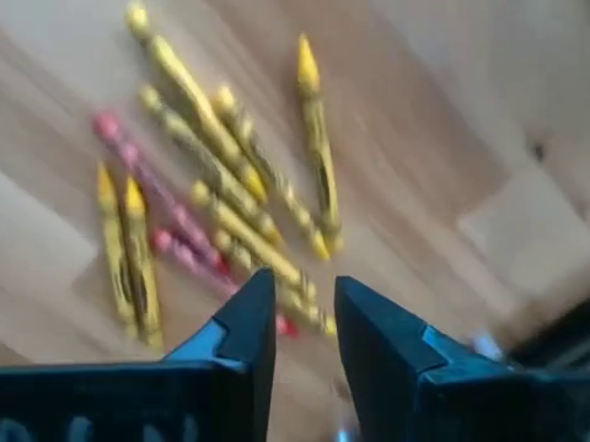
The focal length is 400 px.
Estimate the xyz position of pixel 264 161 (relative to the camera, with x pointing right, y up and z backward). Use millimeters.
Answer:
(-14, 27, -182)

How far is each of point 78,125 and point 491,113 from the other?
0.184 meters

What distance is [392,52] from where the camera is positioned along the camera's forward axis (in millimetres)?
169

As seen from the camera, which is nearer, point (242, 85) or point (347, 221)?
point (242, 85)

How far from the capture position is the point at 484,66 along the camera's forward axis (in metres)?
0.175

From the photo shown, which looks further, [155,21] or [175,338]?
[175,338]

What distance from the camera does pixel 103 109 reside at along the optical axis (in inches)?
6.66

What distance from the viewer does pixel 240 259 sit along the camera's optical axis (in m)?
0.201

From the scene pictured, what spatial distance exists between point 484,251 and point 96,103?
199mm

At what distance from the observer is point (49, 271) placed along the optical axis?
196 mm

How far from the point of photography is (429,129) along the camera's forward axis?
0.183 meters

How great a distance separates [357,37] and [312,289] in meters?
0.121

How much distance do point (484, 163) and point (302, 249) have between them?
9.5 centimetres

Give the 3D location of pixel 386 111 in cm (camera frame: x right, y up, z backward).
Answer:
(4.0, 4.9, -17.9)

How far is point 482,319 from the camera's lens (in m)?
0.226

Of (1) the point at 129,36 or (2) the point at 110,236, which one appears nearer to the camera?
(1) the point at 129,36

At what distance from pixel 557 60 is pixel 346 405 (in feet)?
0.691

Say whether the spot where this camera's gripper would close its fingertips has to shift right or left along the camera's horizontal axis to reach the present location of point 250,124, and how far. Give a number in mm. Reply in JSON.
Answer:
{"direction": "left", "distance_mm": 25}

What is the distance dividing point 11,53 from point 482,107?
0.203 metres

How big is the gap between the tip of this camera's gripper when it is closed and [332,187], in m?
0.086

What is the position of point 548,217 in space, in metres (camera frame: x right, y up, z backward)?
(0.127, 0.001, -0.206)

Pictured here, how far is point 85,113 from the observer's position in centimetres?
16.9

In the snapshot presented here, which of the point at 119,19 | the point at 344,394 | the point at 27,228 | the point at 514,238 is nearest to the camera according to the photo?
the point at 119,19

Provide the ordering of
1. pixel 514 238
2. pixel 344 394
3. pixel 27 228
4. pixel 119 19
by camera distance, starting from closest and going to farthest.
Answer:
pixel 119 19
pixel 27 228
pixel 514 238
pixel 344 394

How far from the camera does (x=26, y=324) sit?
207mm

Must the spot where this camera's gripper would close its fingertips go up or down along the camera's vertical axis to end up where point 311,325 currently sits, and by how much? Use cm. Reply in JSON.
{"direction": "down", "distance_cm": 3.9}

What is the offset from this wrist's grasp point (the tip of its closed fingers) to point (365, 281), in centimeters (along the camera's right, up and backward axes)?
(3.1, -1.3, -10.2)
